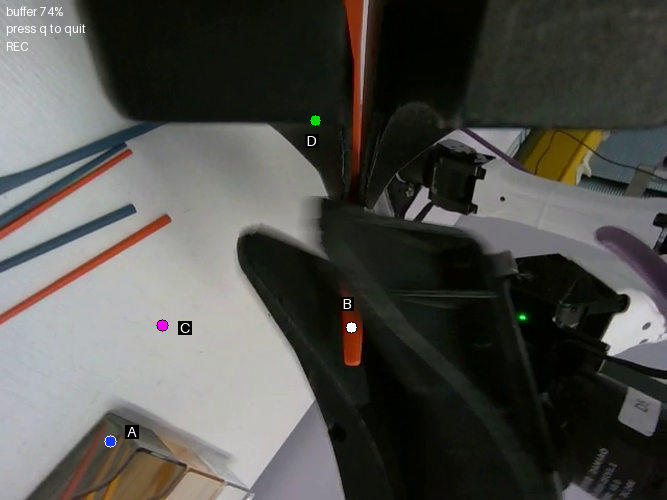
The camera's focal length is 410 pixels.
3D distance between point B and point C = 34cm
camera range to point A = 37cm
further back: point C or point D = Point C
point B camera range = 12cm
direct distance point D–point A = 44cm
